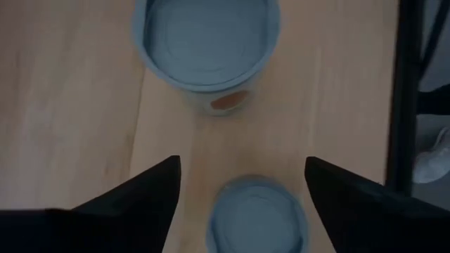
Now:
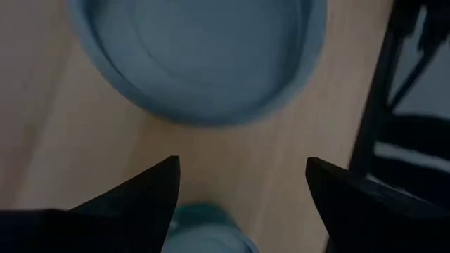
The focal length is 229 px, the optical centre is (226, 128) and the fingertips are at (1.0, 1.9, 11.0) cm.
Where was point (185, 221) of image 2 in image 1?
[236, 186]
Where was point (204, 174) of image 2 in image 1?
[248, 153]
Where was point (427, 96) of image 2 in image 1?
out of view
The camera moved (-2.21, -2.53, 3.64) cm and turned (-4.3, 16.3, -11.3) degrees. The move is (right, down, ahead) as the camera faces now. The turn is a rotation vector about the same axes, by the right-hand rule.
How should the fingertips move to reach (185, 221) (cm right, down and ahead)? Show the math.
In image 1: (236, 186)
Lens distortion: small
Corrected for the turn = (236, 186) rotated by (4.3, -16.3, 11.3) degrees = (160, 164)
Shift in y = 164 − 221 = -57 px
Pixels from centre = 164 − 128 = 36 px
Depth = (focal length × move down − pixels from centre × move ahead) ÷ shift = (229 × (-2.53) − 36 × 3.64) ÷ (-57) = (-579.37 − 131.04) ÷ (-57) = -710.41 ÷ (-57) = 12.5 cm
Right of the camera = (x − centre x) × depth ÷ focal length = (185 − 226) × 12.5 ÷ 229 = -2.2 cm
Down from the camera = (y − centre y) × depth ÷ focal length = (221 − 128) × 12.5 ÷ 229 = 5.1 cm
From the fingertips = (right, down, depth) − fingertips = (-2.2, 5.1, 12.5) − (1.0, 1.9, 11.0) = (-3.2, 3.2, 1.5) cm
If I closed now, would that point be between the fingertips? no
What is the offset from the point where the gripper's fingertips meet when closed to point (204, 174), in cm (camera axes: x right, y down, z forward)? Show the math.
In image 1: (248, 153)
Lens distortion: small
Corrected for the turn = (248, 153) rotated by (4.3, -16.3, 11.3) degrees = (179, 133)
Shift in y = 133 − 174 = -41 px
Pixels from centre = 133 − 128 = 5 px
Depth = (focal length × move down − pixels from centre × move ahead) ÷ shift = (229 × (-2.53) − 5 × 3.64) ÷ (-41) = (-579.37 − 18.2) ÷ (-41) = -597.57 ÷ (-41) = 14.6 cm
Right of the camera = (x − centre x) × depth ÷ focal length = (204 − 226) × 14.6 ÷ 229 = -1.4 cm
Down from the camera = (y − centre y) × depth ÷ focal length = (174 − 128) × 14.6 ÷ 229 = 2.9 cm
From the fingertips = (right, down, depth) − fingertips = (-1.4, 2.9, 14.6) − (1.0, 1.9, 11.0) = (-2.4, 1.0, 3.6) cm
If I closed now, would that point be between the fingertips? no
